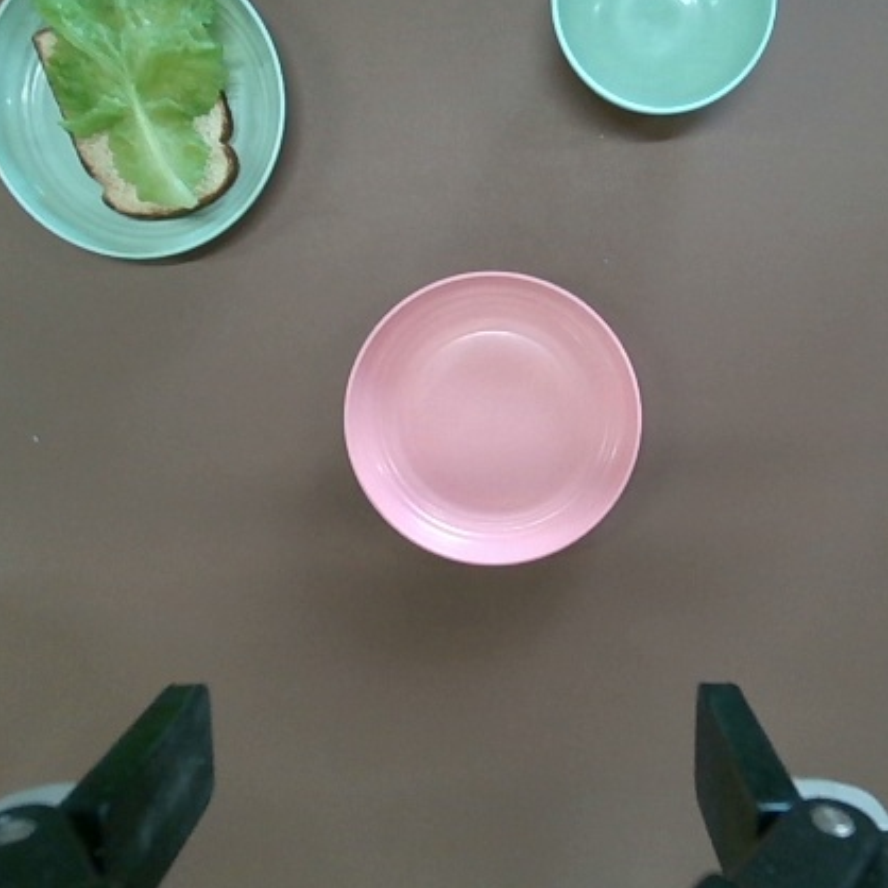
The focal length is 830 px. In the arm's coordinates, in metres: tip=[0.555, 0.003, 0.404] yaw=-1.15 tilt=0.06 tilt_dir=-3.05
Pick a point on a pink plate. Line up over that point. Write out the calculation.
Pink plate: pixel (493, 415)
Going straight down, the gripper lands at: (505, 395)
Error right in the picture: about -0.008 m
Error up in the picture: about -0.014 m
Picture right, in the arm's axes = (cos(yaw), sin(yaw)) = (cos(-1.15), sin(-1.15)) = (0.408, -0.913)
Picture up, in the arm's axes = (-sin(yaw), cos(yaw)) = (0.913, 0.408)
Move = error right * picture right + error up * picture up = -0.008 * (0.408, -0.913) + (-0.014) * (0.913, 0.408) = (-0.016, 0.002) m
Goal = tip + move = (0.555, 0.003) + (-0.016, 0.002) = (0.539, 0.005) m
Distance to move = sqrt((-0.016)^2 + 0.002^2) = 0.016 m
Lined up already (within 0.02 m)? 0.016 < 0.02, so yes
